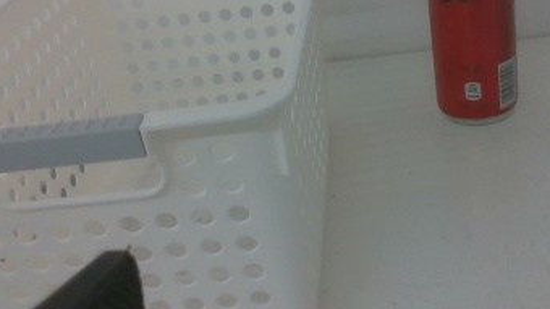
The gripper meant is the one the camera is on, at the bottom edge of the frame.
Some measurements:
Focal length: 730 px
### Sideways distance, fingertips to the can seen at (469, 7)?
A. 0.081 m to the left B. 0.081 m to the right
B.

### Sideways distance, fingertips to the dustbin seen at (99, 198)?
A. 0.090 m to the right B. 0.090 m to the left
B.

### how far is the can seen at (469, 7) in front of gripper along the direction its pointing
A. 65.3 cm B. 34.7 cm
B.

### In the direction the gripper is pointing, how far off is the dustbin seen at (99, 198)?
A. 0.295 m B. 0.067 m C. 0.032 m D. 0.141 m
D.

